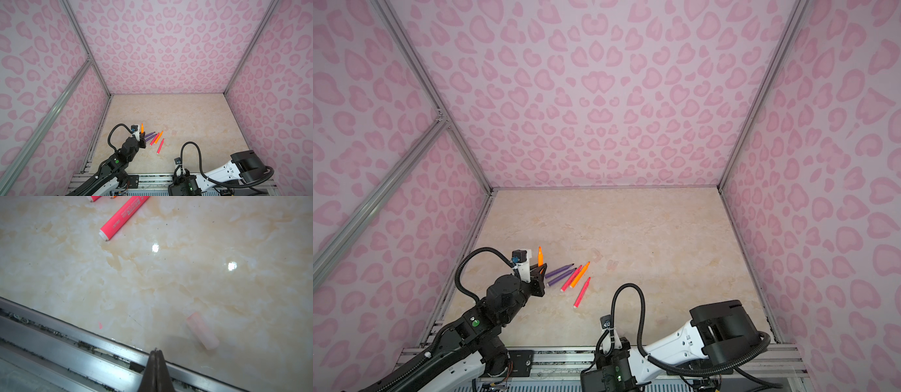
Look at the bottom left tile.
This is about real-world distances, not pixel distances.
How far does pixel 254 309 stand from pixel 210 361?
0.247 ft

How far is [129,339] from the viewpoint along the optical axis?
13.0 cm

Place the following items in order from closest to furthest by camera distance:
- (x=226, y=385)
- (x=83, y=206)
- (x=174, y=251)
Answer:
(x=226, y=385)
(x=174, y=251)
(x=83, y=206)

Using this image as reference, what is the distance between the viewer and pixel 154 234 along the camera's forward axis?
15.9 cm

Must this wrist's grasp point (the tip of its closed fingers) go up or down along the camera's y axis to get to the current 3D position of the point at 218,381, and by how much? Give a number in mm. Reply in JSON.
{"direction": "down", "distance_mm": 34}

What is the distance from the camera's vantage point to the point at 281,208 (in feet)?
0.497

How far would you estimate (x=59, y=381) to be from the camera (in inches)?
4.94

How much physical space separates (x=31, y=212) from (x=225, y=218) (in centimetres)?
31.7

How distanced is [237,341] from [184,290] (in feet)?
0.254

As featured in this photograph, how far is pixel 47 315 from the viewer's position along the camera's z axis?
0.145 m

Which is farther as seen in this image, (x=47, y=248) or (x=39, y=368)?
(x=47, y=248)

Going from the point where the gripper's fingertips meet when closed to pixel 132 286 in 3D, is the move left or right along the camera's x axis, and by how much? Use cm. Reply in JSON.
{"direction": "left", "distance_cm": 3.0}

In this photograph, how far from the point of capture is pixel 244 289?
132 mm

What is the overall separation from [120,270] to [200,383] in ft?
0.510

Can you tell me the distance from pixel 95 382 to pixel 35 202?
0.966ft

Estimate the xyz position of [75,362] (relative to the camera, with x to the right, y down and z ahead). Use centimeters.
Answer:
(-9.5, 7.5, 13.0)

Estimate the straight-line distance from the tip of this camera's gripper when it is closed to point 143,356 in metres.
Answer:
0.035

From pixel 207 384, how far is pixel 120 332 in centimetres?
10.8

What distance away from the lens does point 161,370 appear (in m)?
0.071

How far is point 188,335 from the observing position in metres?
0.126

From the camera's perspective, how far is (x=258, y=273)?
0.135 meters

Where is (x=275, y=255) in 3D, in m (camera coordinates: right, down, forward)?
(0.151, -0.046, 0.138)

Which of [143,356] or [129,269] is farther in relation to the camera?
[129,269]

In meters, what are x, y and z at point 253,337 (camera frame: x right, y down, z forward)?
(0.108, 0.044, 0.120)

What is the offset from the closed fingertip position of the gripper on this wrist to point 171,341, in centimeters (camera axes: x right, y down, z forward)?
(1.9, 0.0, 3.2)

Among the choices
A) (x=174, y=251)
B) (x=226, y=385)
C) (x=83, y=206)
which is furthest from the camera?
(x=83, y=206)

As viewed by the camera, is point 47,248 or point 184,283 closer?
point 184,283
